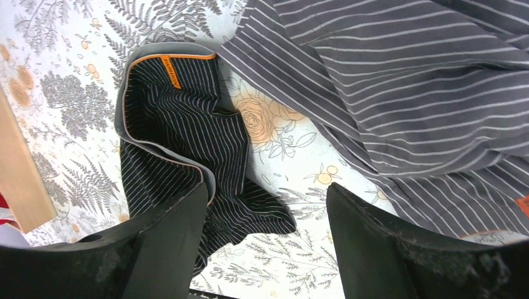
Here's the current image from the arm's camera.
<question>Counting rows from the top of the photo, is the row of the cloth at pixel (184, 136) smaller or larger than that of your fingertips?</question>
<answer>smaller</answer>
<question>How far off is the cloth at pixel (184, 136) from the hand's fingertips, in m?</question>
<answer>0.133</answer>
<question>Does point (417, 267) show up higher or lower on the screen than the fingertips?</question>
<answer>lower</answer>
